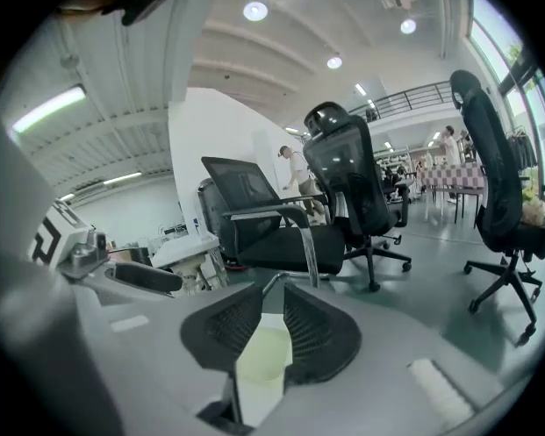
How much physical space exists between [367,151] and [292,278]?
3.240ft

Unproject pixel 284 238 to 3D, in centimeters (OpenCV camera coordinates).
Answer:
(6.7, 11.0, 71.1)

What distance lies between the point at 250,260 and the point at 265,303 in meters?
0.46

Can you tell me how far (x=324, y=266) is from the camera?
40.1 centimetres

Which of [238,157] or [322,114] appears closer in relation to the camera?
[322,114]

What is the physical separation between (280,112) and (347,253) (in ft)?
24.73

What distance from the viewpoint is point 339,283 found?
808 mm

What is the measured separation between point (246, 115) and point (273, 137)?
890mm

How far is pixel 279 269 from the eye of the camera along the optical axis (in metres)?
0.49

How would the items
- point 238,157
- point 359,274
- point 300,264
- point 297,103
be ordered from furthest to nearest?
point 297,103 → point 238,157 → point 359,274 → point 300,264

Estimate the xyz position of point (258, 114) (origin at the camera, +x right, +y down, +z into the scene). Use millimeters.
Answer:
(-373, -2707, 2926)

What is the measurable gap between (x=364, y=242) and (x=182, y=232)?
213.7 cm

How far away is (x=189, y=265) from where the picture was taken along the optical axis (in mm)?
785

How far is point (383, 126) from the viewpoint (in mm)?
3215

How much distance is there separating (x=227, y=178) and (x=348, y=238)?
0.77 meters

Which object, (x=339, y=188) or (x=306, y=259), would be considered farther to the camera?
(x=339, y=188)

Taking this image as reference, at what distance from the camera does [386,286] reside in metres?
0.62

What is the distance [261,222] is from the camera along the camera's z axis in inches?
29.94

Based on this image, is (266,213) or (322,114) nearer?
(266,213)

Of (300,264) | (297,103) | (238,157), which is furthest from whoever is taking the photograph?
(297,103)

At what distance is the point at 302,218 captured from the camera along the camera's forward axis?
0.38 metres

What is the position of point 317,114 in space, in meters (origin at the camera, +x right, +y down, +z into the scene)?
(0.246, -0.572, 0.598)

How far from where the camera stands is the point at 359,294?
65.4cm
